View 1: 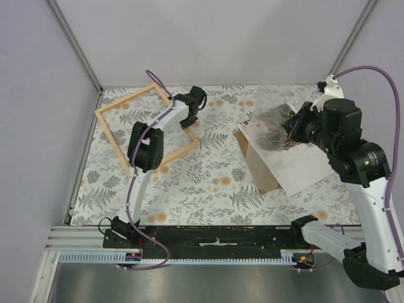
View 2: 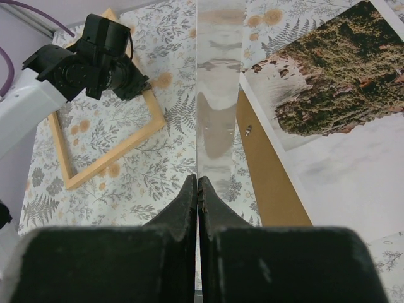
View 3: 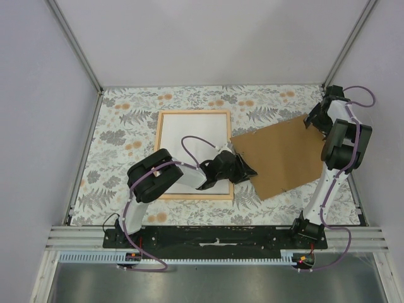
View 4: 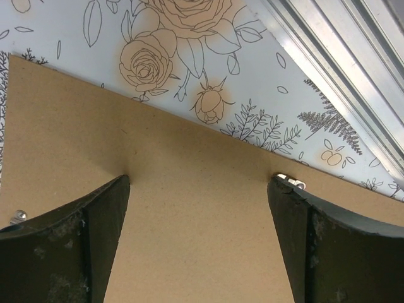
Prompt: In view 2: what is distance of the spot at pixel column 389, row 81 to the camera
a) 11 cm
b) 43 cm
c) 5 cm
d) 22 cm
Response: b

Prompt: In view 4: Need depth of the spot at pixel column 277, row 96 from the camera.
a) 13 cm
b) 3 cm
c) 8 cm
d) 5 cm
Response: a

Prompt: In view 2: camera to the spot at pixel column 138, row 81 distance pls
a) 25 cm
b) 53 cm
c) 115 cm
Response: b

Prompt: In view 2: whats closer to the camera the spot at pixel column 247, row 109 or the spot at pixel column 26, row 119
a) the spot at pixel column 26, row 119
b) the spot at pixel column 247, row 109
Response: a

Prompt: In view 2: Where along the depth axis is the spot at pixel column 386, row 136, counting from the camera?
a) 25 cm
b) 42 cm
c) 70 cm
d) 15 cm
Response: b

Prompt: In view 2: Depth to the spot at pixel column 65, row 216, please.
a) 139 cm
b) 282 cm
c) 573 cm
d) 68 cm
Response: d

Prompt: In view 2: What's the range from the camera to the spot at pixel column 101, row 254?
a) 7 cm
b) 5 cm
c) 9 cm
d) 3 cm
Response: d

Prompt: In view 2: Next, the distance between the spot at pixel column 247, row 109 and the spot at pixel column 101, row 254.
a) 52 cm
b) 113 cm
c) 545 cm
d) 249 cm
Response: a

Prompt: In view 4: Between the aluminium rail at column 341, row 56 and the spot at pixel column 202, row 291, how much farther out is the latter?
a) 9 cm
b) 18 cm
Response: a

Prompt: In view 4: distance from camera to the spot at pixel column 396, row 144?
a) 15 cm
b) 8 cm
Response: a

